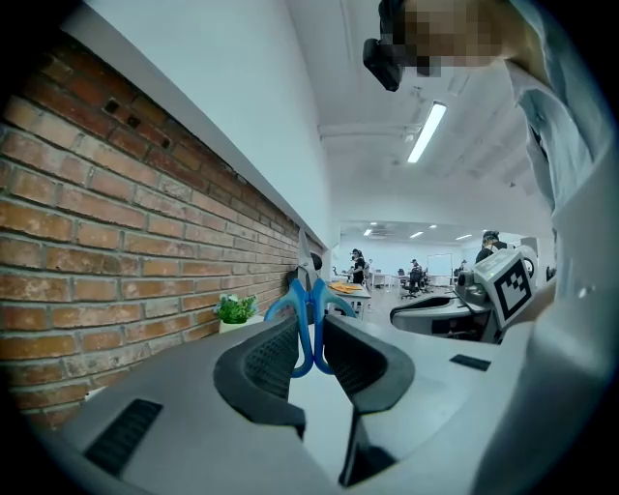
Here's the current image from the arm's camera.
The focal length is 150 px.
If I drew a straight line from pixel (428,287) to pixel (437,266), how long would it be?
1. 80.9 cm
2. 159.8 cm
1. 80.9 cm

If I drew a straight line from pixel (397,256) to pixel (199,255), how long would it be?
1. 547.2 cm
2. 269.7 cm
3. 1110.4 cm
1. 547.2 cm

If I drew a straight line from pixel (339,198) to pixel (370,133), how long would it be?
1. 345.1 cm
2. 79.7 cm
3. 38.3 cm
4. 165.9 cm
4. 165.9 cm

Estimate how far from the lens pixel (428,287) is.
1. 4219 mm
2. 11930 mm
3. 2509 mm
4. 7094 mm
1. 4219 mm

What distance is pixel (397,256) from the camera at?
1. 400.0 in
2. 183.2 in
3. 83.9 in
2. 183.2 in

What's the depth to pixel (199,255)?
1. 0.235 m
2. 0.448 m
2. 0.448 m

